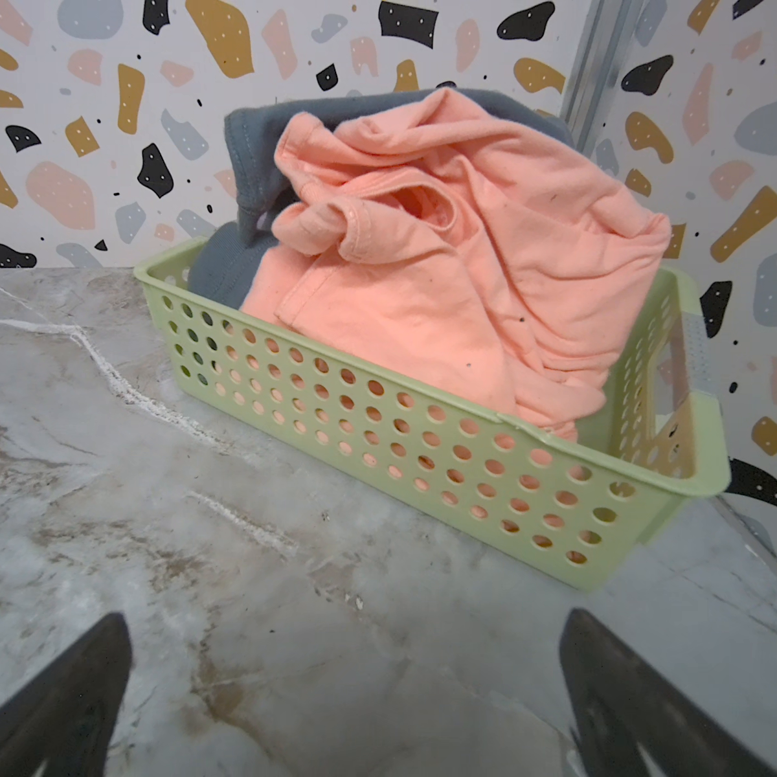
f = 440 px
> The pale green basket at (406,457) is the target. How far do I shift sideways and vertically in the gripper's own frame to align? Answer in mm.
right: 31 millimetres and down: 38 millimetres
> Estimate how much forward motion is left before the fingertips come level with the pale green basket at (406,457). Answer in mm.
about 112 millimetres
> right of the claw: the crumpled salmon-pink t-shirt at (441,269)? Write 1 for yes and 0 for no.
1
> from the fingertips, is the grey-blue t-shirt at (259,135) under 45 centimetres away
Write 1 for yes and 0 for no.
1
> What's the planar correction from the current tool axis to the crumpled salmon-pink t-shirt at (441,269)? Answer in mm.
right: 45 millimetres and up: 42 millimetres
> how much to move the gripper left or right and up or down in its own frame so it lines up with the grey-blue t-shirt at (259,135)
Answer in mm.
left: 39 millimetres and up: 93 millimetres
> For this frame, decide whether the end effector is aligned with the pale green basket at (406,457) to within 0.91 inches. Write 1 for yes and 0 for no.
0
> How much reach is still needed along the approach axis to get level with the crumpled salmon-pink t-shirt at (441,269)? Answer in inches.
about 5 inches
